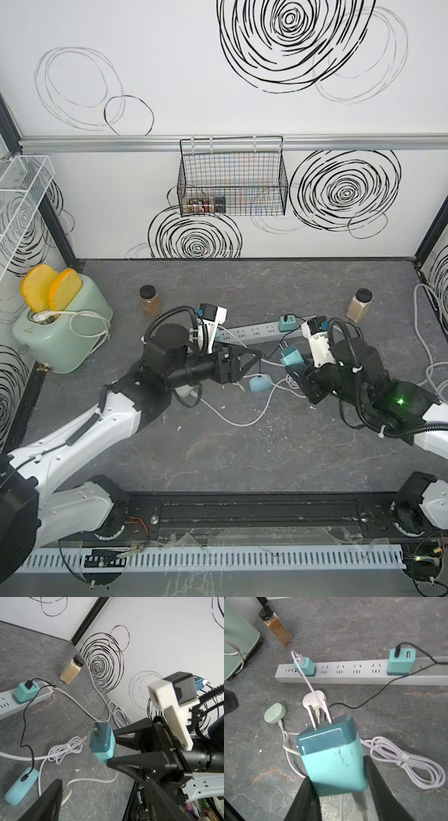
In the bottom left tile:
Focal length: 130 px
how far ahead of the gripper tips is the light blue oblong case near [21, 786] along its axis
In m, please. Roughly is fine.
Roughly 0.07m
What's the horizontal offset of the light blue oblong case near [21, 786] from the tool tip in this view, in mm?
Left by 137mm
